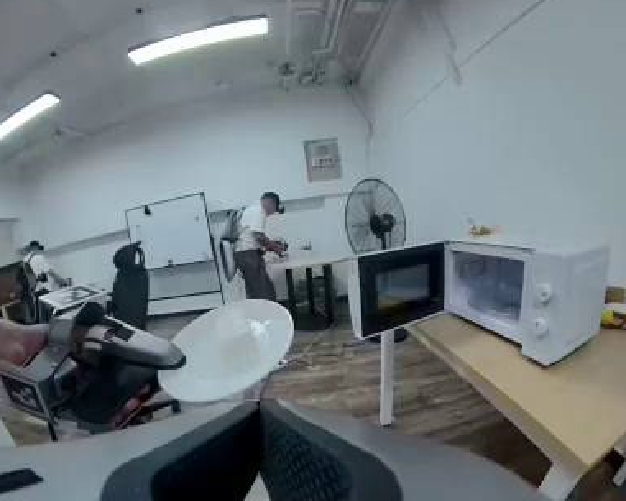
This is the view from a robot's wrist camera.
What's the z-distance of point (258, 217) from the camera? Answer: Its depth is about 2.38 metres.
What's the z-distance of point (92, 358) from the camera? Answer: Its depth is about 0.17 metres.
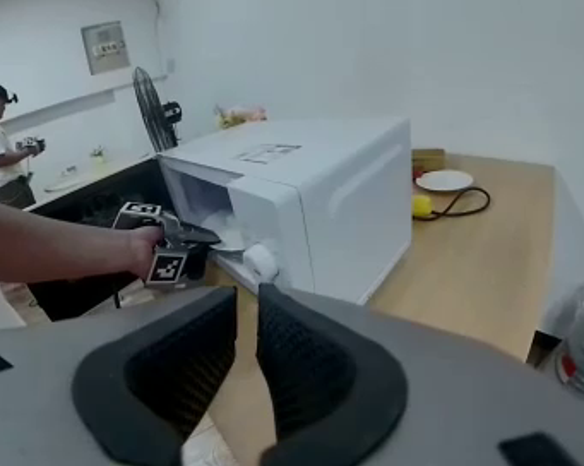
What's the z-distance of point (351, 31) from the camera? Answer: Its depth is about 0.86 metres.
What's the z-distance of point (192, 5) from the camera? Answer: Its depth is about 1.47 metres.
